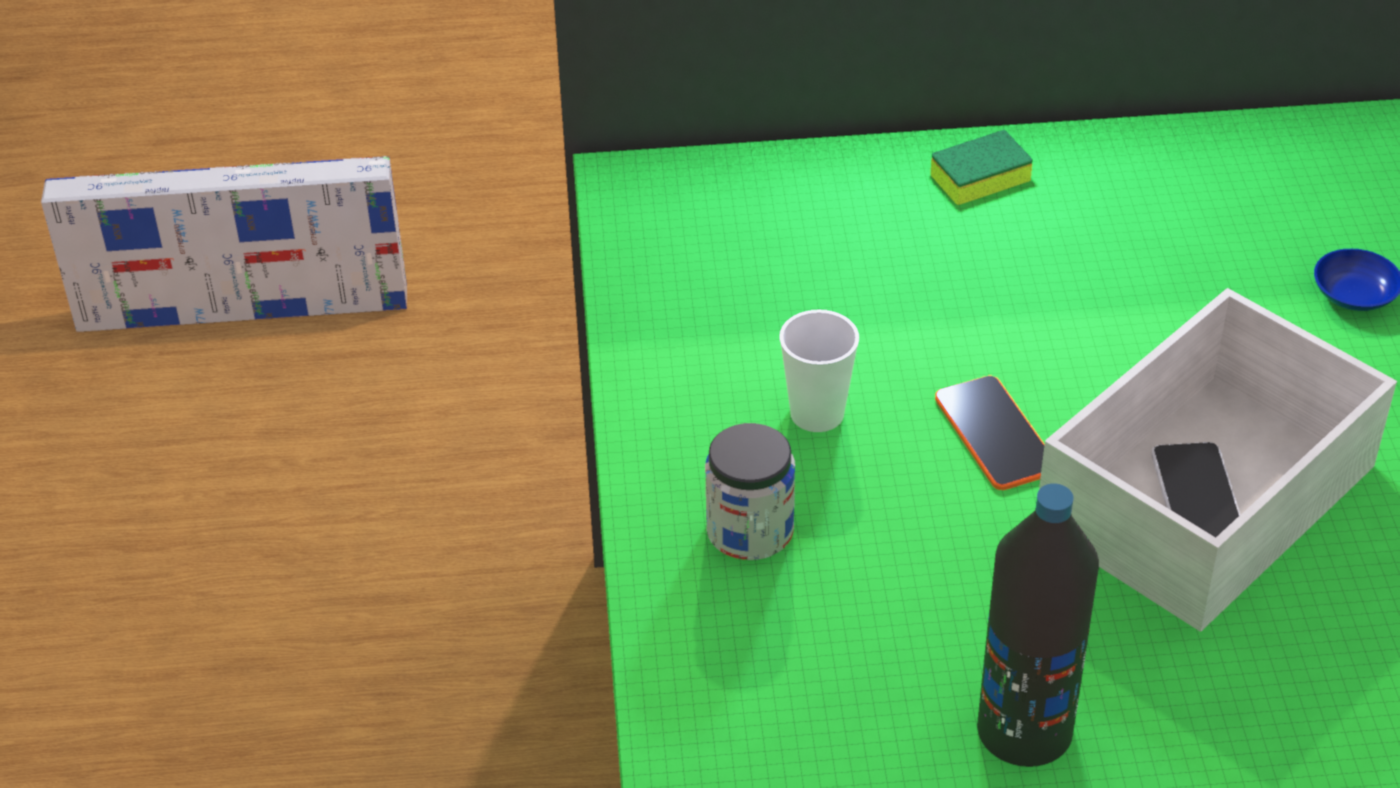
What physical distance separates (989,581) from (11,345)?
1939 mm

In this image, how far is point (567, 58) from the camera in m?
2.699

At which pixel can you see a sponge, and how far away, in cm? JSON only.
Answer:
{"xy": [981, 167], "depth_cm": 269.7}

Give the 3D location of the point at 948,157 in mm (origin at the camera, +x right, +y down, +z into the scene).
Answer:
(286, -272, 2711)

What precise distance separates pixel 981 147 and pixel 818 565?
0.646 meters

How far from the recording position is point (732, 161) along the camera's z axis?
9.069 ft

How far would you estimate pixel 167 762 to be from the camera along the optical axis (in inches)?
121.40

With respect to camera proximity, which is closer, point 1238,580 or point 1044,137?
point 1238,580

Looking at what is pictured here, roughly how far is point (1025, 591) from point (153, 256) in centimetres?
198.4

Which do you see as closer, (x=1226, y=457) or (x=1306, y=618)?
(x=1306, y=618)

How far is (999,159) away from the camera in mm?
2707

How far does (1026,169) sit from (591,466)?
2.559 ft

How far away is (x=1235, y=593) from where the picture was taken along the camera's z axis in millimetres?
2266

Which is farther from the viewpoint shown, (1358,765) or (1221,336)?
(1221,336)

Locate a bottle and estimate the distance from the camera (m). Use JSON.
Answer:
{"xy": [1037, 633], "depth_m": 2.005}

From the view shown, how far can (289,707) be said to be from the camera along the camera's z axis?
3.145m

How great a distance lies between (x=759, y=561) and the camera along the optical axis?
231.8 centimetres

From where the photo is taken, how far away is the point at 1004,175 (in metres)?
2.701

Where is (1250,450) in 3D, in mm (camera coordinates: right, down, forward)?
(563, 58, 2411)
